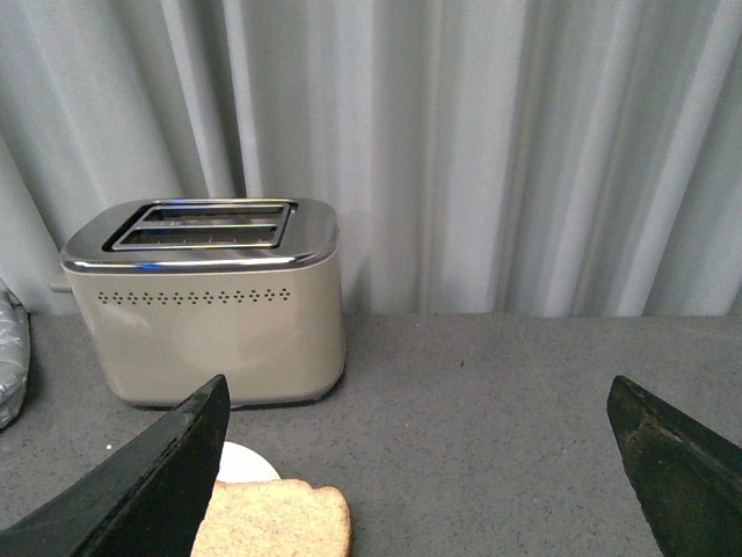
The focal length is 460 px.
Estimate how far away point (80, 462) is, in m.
0.429
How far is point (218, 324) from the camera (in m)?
0.420
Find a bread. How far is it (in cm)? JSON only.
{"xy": [282, 516], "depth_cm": 34.9}
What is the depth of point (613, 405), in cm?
9.7
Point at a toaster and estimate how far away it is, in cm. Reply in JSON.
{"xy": [194, 289], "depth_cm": 39.9}
